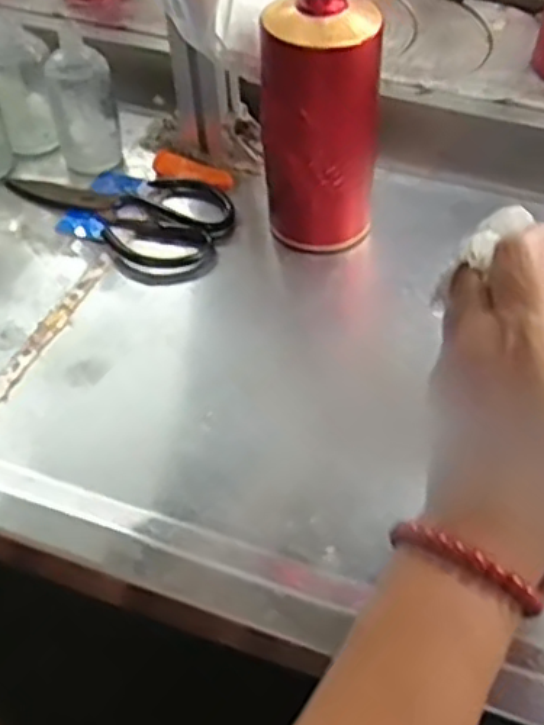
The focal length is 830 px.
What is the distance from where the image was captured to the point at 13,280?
2.092ft

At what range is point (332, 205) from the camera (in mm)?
611

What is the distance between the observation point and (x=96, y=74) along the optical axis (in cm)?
68.7

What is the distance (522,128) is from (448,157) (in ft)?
0.296

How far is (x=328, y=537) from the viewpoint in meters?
0.481

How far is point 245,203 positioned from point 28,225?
177 millimetres

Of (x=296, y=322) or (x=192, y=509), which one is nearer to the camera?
(x=192, y=509)

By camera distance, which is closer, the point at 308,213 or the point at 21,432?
the point at 21,432

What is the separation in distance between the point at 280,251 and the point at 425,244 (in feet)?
0.387

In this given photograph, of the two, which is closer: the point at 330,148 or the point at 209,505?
the point at 209,505

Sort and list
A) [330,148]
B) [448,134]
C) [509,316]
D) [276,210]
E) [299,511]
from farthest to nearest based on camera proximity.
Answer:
[448,134], [276,210], [330,148], [299,511], [509,316]

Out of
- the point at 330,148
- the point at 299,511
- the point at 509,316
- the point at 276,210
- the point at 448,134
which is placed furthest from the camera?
the point at 448,134

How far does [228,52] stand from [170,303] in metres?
0.184

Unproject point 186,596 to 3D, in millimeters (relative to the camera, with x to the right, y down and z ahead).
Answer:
(-45, 124, 454)

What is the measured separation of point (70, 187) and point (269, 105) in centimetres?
21.5

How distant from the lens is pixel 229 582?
1.497 feet

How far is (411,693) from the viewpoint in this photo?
29.6cm

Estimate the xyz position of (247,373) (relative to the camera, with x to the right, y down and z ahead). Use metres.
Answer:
(-0.016, 0.007, 0.566)

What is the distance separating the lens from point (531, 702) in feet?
1.339

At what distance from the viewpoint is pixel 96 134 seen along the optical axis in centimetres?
71.6

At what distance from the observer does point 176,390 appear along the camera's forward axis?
0.559m

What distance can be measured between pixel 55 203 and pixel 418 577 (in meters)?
0.499

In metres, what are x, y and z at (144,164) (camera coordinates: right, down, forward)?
(-0.112, -0.175, 0.729)
